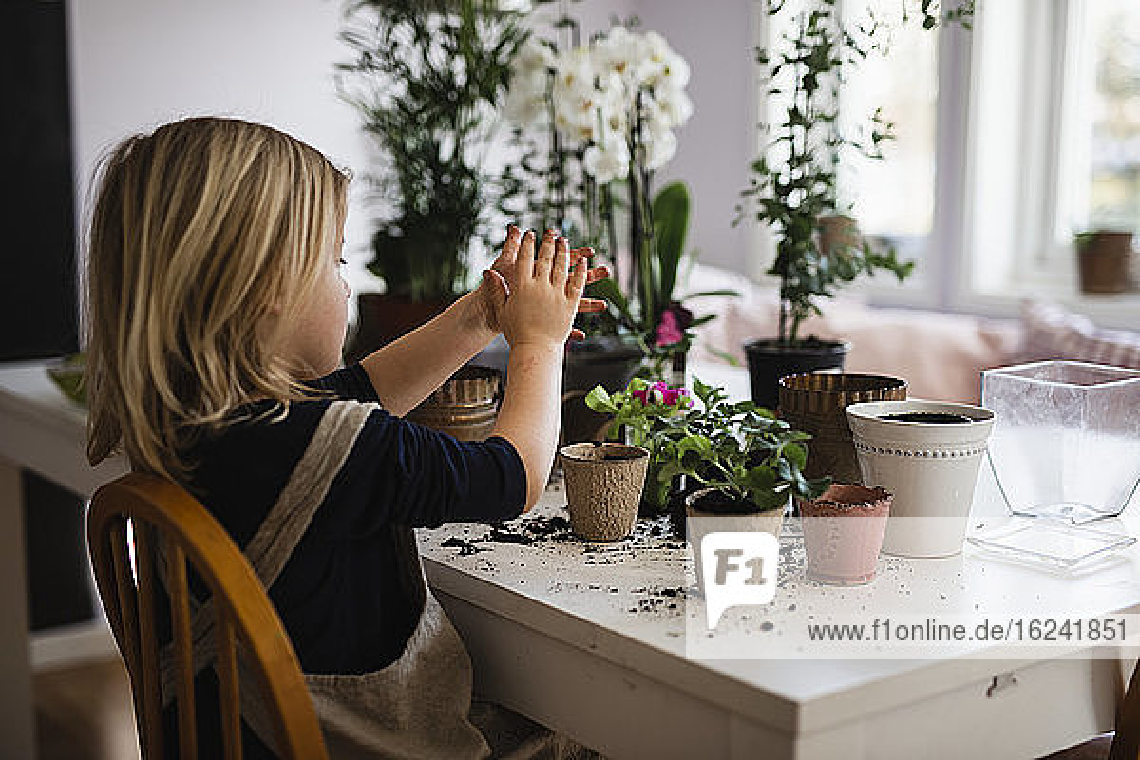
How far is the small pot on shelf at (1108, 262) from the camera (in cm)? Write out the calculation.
Edges: (1104, 229), (1104, 295)
True span ≈ 16.4 cm
Apparent span = 295 − 229 = 66 px
Focal length ≈ 1270 px
Distance from the camera = focal length × true span / apparent span = 1270 × 16.4 / 66 = 315.6 cm
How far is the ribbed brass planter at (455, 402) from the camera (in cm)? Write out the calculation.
Edges: (409, 414), (497, 414)
True span ≈ 9.7 cm
Apparent span = 497 − 409 = 88 px
Distance from the camera = focal length × true span / apparent span = 1270 × 9.7 / 88 = 140.0 cm
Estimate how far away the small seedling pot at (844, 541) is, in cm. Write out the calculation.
Edges: (844, 484), (844, 585)
True span ≈ 8.6 cm
Apparent span = 585 − 484 = 101 px
Distance from the camera = focal length × true span / apparent span = 1270 × 8.6 / 101 = 108.1 cm
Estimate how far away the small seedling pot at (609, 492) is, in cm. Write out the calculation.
Edges: (603, 442), (603, 542)
True span ≈ 9.7 cm
Apparent span = 542 − 442 = 100 px
Distance from the camera = focal length × true span / apparent span = 1270 × 9.7 / 100 = 123.2 cm
